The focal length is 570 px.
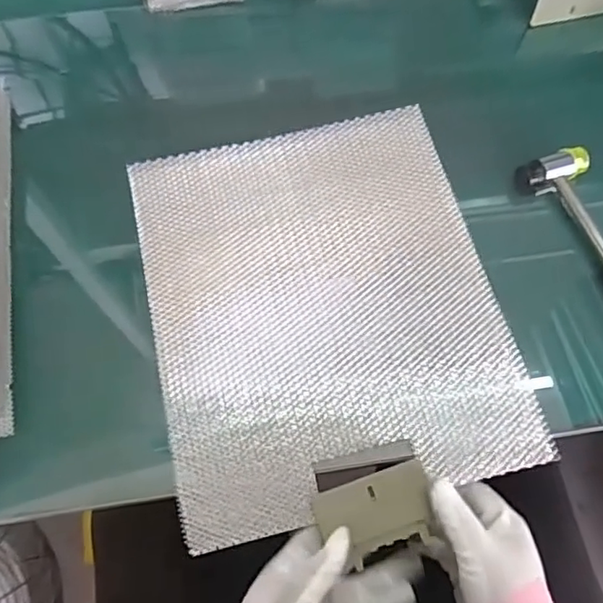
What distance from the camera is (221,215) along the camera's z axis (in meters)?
0.504

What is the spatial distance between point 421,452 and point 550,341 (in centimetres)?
81.3

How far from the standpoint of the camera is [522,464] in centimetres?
42.0

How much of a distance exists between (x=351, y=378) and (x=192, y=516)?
155mm

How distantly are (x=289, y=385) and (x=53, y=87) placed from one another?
75.8cm

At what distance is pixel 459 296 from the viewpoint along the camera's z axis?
0.469 meters

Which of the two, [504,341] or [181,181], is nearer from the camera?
[504,341]

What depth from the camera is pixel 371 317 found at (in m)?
0.468

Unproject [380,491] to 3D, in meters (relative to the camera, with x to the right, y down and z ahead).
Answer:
(0.057, 0.138, 0.415)

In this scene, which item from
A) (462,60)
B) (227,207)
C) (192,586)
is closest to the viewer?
(227,207)

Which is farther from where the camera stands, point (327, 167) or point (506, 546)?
point (327, 167)

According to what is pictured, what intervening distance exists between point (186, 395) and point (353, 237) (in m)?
0.192

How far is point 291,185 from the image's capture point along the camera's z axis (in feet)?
1.683

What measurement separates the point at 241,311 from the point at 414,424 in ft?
0.534

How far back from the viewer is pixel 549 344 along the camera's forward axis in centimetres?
113.8

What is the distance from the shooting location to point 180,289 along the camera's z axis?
47.5cm

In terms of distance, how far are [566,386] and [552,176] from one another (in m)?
0.745

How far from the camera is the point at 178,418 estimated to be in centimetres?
42.9

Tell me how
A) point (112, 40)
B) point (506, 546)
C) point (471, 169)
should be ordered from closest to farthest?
1. point (506, 546)
2. point (112, 40)
3. point (471, 169)

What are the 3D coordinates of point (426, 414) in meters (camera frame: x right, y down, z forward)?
(0.095, 0.087, 0.438)

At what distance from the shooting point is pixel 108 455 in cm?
107.8

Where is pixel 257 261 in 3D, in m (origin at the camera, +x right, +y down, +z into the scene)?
(-0.037, -0.034, 0.491)

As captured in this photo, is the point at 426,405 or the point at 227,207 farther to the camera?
the point at 227,207
